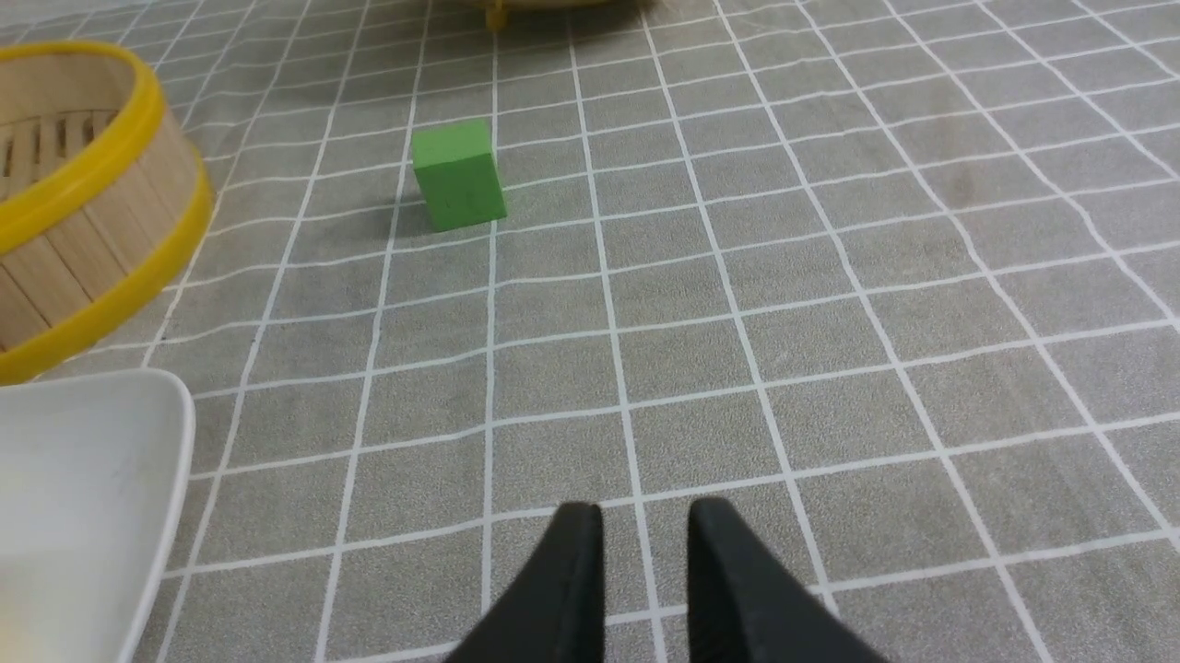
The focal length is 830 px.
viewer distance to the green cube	0.373 m
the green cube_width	0.035 m
